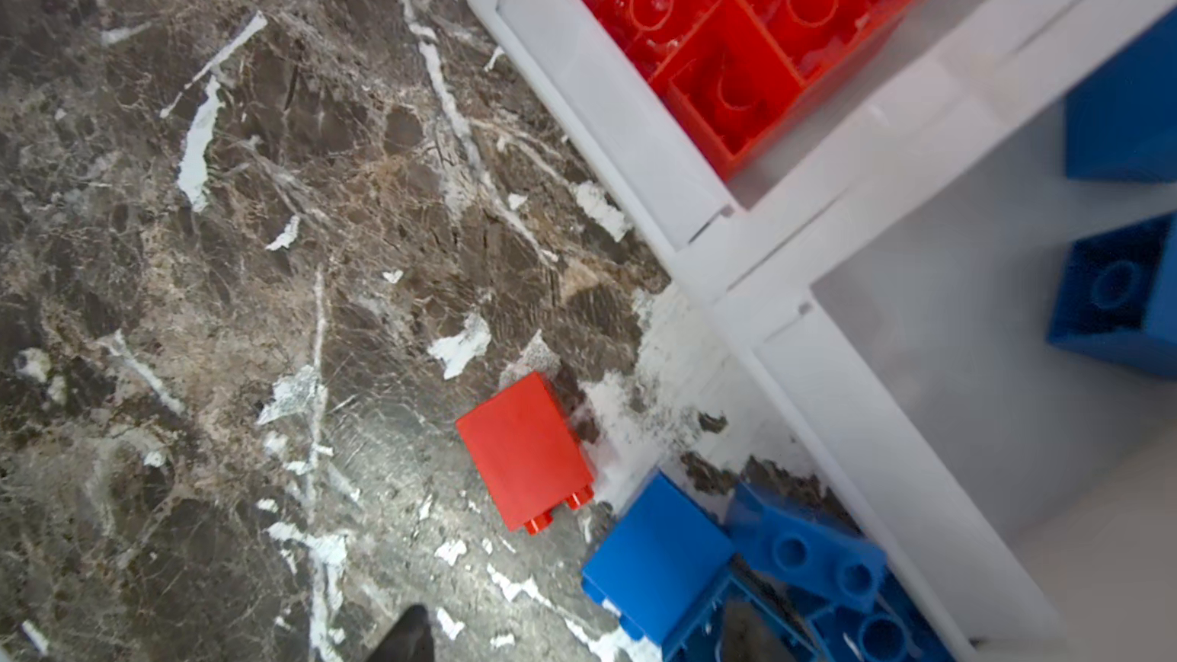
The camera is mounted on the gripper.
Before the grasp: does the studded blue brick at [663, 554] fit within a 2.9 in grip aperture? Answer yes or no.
Yes

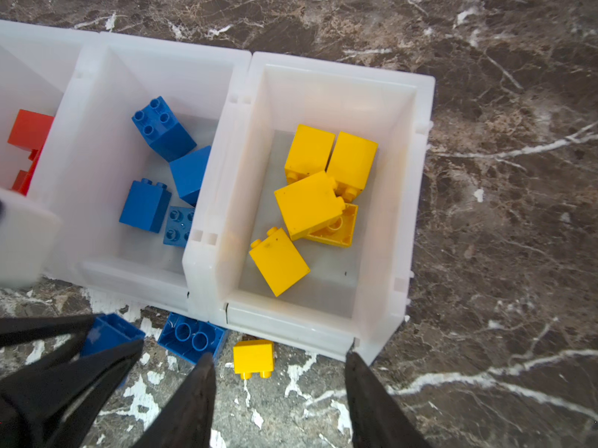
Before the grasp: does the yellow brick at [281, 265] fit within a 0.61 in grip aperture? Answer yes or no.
No

